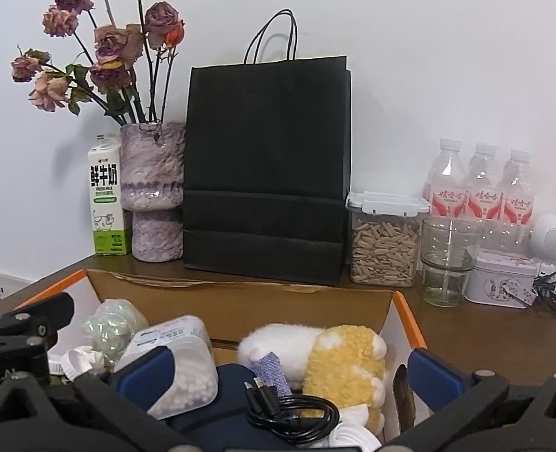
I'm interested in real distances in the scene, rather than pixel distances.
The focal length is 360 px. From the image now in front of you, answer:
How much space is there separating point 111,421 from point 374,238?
47.2 centimetres

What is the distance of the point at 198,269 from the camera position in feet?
1.900

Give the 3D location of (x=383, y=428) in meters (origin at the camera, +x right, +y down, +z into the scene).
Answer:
(0.075, 0.143, 0.218)

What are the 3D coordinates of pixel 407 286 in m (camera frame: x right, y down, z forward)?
(0.193, 0.088, 0.504)

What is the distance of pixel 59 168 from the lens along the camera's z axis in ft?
2.565

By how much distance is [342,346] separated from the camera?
0.245 m

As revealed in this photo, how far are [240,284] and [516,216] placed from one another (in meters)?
0.448

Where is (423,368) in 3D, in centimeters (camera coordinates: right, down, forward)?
(5.0, 4.9, 11.0)

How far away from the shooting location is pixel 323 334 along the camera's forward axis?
0.268m

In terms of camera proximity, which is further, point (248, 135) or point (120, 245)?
point (120, 245)

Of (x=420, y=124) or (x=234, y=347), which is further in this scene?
(x=420, y=124)

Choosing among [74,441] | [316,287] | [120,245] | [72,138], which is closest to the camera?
[74,441]

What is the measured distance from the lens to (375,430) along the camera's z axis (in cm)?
19.1

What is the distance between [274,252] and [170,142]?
25.1cm

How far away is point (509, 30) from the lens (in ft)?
1.523

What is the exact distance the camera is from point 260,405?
0.191 metres

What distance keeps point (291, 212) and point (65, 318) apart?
385 millimetres

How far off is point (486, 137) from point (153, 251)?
0.609 m

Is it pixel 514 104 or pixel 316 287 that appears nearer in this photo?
pixel 316 287

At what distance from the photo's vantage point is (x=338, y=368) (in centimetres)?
22.5

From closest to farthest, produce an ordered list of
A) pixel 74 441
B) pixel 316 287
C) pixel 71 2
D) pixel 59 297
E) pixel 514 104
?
pixel 74 441 → pixel 59 297 → pixel 316 287 → pixel 71 2 → pixel 514 104

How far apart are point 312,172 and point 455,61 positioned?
323mm

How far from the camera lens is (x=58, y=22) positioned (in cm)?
46.5
